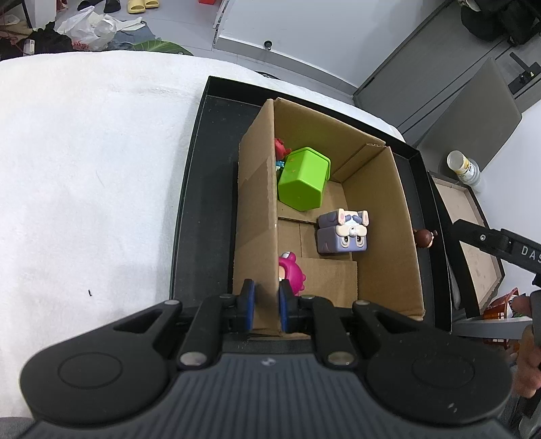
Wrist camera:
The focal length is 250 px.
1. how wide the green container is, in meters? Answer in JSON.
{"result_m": 0.046}
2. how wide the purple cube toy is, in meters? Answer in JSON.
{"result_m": 0.056}
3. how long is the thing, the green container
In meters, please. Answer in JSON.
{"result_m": 0.069}
